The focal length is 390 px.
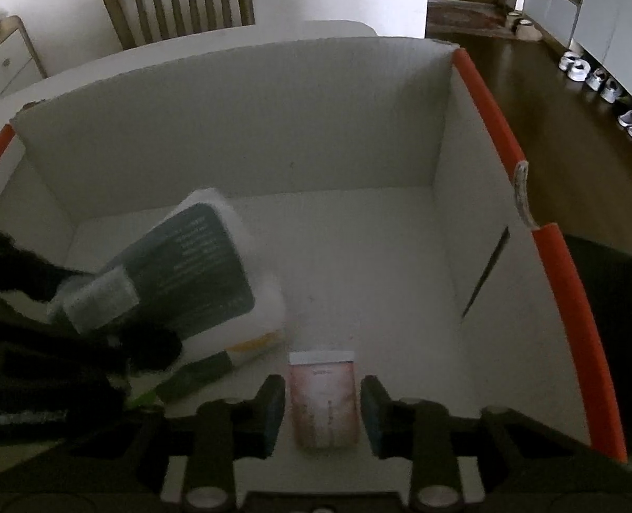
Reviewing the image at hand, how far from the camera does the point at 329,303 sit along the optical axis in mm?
218

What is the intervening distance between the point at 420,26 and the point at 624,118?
130.9cm

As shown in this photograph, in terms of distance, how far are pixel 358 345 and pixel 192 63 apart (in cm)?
17.5

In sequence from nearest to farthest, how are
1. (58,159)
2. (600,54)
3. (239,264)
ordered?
(239,264) → (58,159) → (600,54)

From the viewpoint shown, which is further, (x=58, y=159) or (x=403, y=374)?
(x=58, y=159)

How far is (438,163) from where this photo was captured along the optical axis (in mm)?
239

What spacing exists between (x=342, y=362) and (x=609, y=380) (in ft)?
0.368

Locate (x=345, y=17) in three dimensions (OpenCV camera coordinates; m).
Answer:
(0.088, -0.750, 1.055)

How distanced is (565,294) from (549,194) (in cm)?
144.2

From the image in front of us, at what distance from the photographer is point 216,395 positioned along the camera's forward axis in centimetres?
19.2

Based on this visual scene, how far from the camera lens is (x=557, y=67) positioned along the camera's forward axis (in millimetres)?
1833

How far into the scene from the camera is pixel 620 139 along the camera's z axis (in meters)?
1.459

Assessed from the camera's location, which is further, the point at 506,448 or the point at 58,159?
the point at 58,159

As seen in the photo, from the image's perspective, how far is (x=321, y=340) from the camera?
206 mm

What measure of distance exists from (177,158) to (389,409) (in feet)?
0.664

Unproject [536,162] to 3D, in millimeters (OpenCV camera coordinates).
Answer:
(879, -397, 1368)

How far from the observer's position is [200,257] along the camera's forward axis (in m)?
0.172

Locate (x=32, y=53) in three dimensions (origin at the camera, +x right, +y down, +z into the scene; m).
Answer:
(-0.957, -0.720, 0.933)

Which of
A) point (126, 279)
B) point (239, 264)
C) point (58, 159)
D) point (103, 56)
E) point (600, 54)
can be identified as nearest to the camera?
point (126, 279)

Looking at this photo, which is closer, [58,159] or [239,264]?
[239,264]

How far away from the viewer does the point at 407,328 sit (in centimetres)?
20.6

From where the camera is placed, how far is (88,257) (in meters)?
0.251

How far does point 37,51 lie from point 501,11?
2.800m
